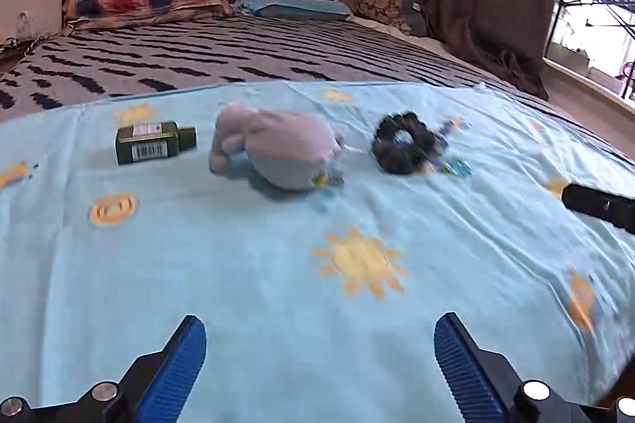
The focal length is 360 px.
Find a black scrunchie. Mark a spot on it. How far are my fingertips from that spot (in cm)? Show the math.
Where the fingertips would meet: at (321, 319), depth ≈ 13.1 cm
Black scrunchie: at (403, 148), depth ≈ 33.5 cm
Forward = object depth − fingertip depth = 33.5 − 13.1 = 20.4 cm
Right of the fingertips ≈ 7.8 cm
Down from the fingertips ≈ -11.0 cm
Distance = √(forward² + right² + down²) = √(20.4² + 7.8² + (-11.0)²) = 24.5 cm
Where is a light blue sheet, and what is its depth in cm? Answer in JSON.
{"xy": [322, 316], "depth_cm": 19.6}
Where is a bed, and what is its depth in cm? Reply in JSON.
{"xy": [263, 49], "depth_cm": 76.8}
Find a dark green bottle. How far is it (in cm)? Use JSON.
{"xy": [153, 142], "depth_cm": 30.6}
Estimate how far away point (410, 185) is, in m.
0.325
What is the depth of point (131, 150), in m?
0.299
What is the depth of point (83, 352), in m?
0.149
